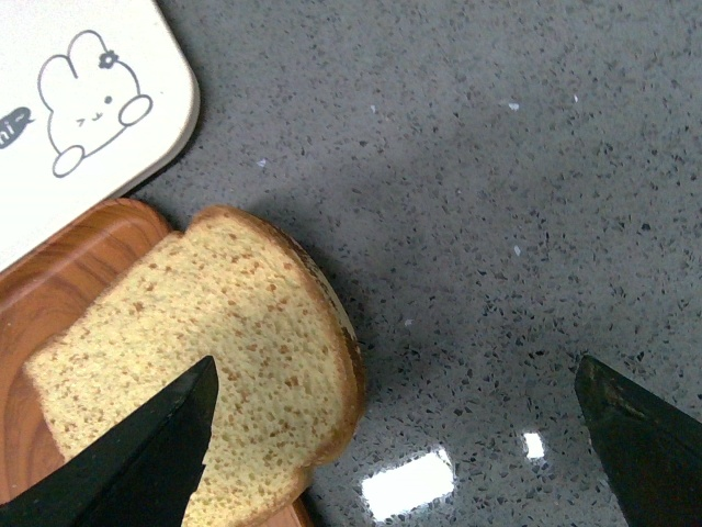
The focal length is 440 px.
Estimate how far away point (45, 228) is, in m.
0.227
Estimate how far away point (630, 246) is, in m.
0.159
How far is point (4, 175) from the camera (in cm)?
23.9
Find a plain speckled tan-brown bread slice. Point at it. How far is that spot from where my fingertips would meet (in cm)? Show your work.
Where the fingertips would meet: at (385, 366), depth ≈ 10.0 cm
Plain speckled tan-brown bread slice: at (230, 290), depth ≈ 15.7 cm
Ahead = object depth - fingertip depth = 15.7 - 10.0 = 5.7 cm
Right of the fingertips ≈ -5.1 cm
Down from the fingertips ≈ -1.5 cm
Total distance = sqrt(ahead^2 + right^2 + down^2) = sqrt(5.7^2 + (-5.1)^2 + (-1.5)^2) = 7.8 cm
